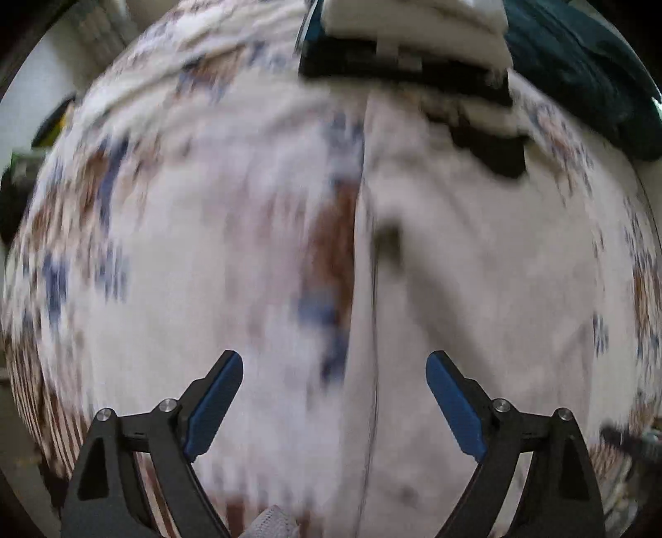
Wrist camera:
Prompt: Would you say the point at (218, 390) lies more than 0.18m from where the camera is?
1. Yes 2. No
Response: 2

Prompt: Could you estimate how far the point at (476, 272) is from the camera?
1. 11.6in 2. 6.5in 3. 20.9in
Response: 2

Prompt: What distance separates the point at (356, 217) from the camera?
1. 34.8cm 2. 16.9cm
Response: 2

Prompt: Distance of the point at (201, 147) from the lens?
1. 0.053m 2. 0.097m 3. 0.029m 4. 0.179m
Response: 4

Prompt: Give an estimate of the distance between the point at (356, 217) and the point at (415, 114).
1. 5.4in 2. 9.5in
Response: 1

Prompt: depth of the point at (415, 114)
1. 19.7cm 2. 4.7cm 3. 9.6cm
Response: 1

